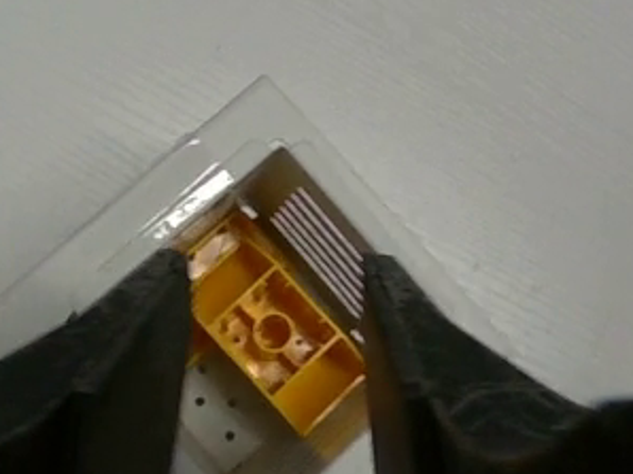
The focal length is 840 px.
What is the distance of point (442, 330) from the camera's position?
106mm

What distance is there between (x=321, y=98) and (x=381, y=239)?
15.3 centimetres

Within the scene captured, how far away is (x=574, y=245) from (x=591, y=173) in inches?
1.41

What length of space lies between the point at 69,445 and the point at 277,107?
0.554 feet

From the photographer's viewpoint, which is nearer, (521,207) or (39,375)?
(39,375)

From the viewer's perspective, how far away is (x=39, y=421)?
0.075 m

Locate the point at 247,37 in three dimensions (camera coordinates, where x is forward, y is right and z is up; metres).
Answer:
(0.371, -0.031, 0.090)

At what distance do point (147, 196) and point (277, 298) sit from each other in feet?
0.219

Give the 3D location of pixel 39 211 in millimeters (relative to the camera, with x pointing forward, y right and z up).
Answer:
(346, -116, 11)

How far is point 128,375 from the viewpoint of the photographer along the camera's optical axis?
0.327 ft

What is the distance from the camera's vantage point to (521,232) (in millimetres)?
383

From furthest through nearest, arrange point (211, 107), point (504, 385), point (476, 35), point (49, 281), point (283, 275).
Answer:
point (476, 35) > point (211, 107) > point (283, 275) > point (49, 281) > point (504, 385)

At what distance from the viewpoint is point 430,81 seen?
0.384 metres

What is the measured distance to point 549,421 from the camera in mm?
76

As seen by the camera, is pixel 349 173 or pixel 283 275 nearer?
pixel 349 173

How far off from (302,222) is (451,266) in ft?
0.383

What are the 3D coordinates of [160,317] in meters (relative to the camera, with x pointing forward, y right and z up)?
(0.120, -0.022, -0.011)

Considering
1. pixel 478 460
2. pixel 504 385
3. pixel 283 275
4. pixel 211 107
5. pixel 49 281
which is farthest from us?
pixel 211 107

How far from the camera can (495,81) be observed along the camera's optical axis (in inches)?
15.34

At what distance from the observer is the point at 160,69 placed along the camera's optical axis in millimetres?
362

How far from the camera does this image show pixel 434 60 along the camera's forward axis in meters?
0.385

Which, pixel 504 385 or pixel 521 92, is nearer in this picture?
pixel 504 385

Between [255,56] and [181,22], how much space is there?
3.6 centimetres
